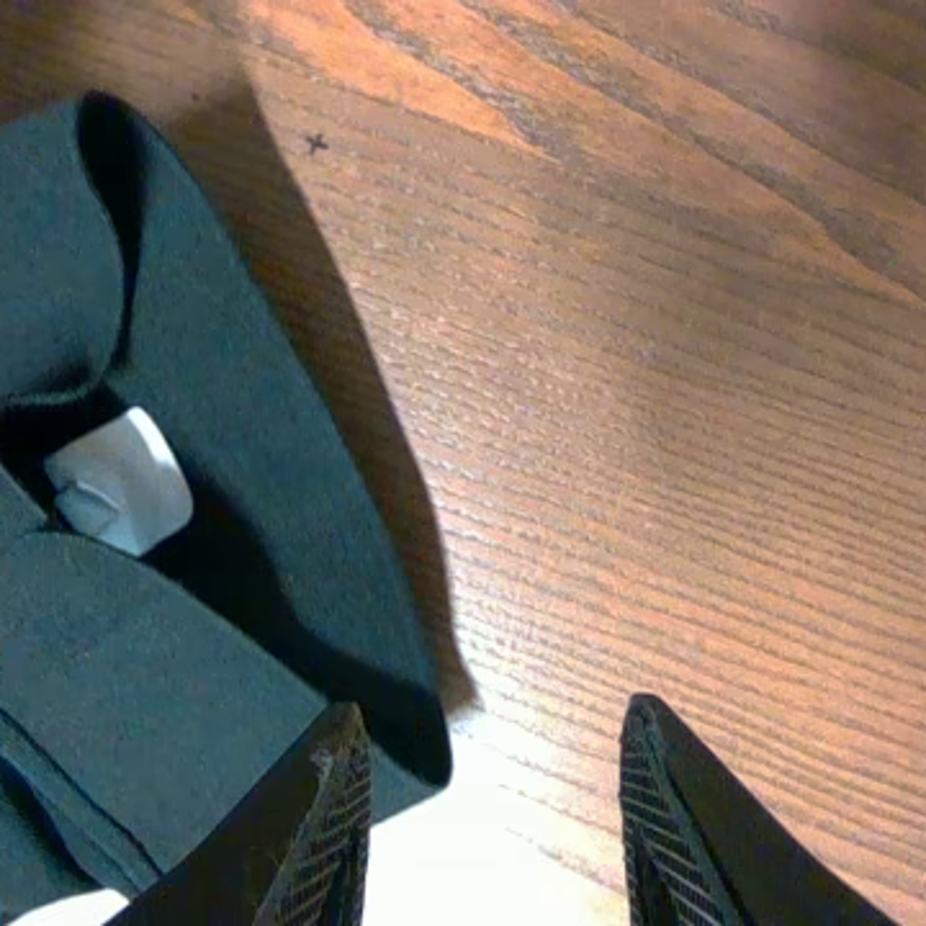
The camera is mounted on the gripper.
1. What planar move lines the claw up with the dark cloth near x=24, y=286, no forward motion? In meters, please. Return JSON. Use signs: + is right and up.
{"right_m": -0.101, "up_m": 0.030}
